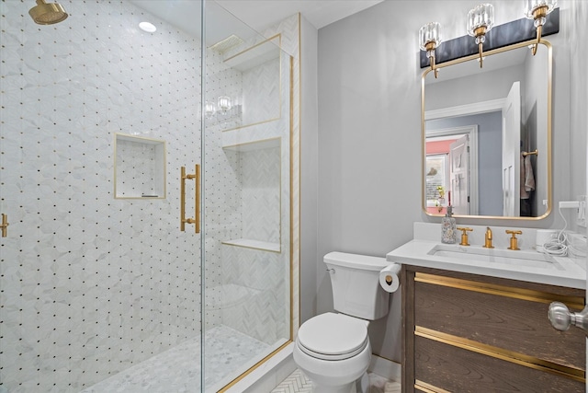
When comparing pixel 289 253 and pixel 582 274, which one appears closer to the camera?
pixel 582 274

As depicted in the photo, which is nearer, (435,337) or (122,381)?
(435,337)

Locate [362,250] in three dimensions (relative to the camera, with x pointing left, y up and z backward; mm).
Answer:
(-478, -378, -2031)

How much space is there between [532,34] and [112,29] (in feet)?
6.87

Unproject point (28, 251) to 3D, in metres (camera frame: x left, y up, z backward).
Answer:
(1.12, -0.23, -1.23)

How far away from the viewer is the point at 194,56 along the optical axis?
64.6 inches

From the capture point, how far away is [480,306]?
118 cm

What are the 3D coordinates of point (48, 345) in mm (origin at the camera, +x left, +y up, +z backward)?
(1106, -670, -1310)

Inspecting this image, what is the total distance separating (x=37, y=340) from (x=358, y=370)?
4.79 ft

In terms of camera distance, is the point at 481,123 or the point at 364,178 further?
the point at 364,178

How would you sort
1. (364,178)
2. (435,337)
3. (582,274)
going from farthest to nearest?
1. (364,178)
2. (435,337)
3. (582,274)

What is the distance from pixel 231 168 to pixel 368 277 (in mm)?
1073

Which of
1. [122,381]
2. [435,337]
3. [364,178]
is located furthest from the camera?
[364,178]

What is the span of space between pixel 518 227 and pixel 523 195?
168 millimetres

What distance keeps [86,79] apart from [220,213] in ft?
3.01

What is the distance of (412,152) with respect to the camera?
1830 mm

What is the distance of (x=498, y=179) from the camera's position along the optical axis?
1560 millimetres

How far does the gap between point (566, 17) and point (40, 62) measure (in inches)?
94.2

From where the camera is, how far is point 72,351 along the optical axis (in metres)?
1.37

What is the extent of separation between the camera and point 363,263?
1.79 meters

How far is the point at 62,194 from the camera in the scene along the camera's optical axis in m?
1.31

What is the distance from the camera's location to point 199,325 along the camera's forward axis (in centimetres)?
166

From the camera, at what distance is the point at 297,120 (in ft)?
6.87
